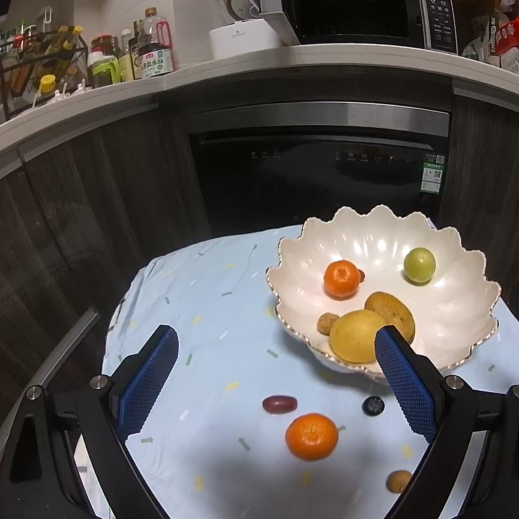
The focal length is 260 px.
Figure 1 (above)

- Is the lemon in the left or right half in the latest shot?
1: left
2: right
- 2: right
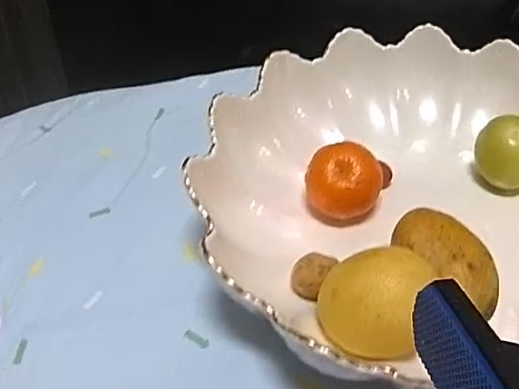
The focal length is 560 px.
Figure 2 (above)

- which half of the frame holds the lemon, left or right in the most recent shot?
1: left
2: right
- 2: right
